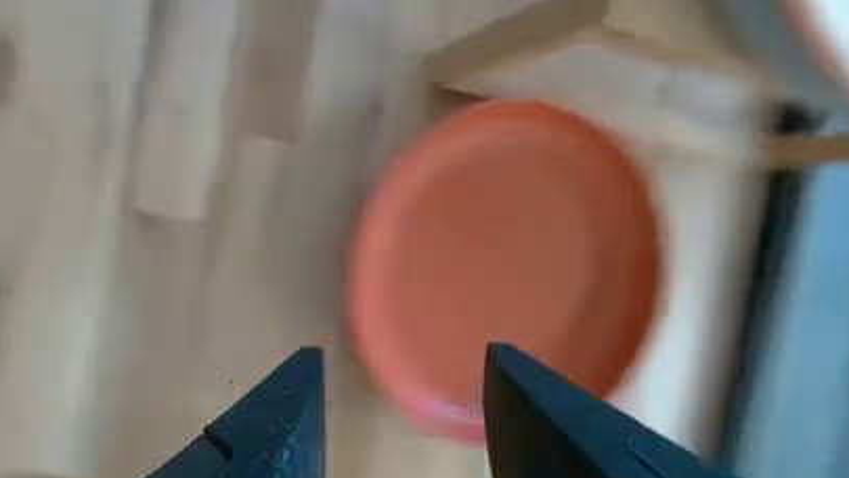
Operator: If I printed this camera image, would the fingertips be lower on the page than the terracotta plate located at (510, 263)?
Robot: yes
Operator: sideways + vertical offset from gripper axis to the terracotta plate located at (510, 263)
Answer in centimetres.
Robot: 8.7 right; 8.8 down
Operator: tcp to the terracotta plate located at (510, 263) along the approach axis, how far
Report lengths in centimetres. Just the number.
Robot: 28.1
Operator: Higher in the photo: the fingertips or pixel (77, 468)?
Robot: the fingertips
